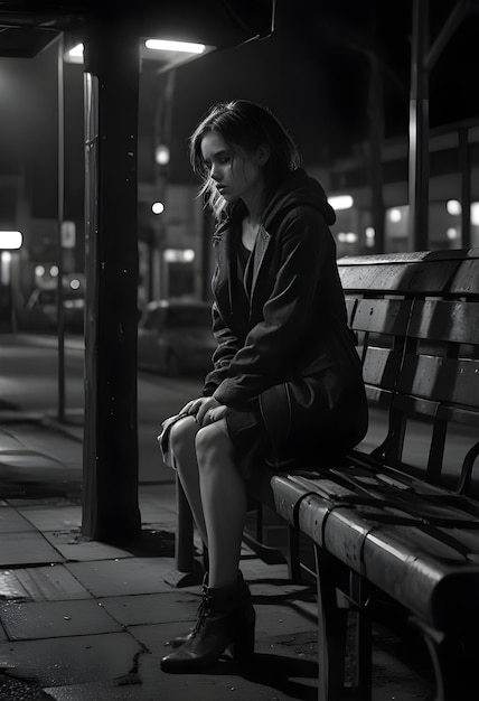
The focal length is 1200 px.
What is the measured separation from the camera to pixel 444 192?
9.82 meters

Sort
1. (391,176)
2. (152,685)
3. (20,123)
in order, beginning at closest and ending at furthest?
(152,685)
(391,176)
(20,123)

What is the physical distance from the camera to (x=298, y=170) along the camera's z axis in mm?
3863

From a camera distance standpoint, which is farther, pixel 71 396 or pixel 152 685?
pixel 71 396

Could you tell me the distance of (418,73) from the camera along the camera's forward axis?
8289 mm

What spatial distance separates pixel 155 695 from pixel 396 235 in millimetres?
37912

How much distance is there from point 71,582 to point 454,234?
40003mm

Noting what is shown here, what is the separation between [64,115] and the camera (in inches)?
433

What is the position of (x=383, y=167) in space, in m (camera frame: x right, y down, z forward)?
(2.91, -3.71, 24.31)

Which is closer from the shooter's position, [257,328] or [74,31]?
[257,328]

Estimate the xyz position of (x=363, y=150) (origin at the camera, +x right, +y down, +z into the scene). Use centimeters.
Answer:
(336, -542, 3256)

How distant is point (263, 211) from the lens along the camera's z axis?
3932mm

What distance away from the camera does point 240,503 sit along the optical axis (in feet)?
12.0

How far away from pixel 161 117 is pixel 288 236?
39236 mm

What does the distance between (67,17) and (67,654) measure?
9.39 ft

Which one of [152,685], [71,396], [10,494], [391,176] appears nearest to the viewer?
[152,685]

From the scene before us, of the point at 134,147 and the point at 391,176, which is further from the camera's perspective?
the point at 391,176

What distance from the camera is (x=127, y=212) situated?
216 inches

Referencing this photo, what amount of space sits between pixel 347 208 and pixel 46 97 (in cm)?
1290

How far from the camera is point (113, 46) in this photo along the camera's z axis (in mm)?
5426

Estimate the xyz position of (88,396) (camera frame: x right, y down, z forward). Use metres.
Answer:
(-0.70, 0.22, 5.56)

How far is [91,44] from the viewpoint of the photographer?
5.45 meters

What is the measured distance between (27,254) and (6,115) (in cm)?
2486
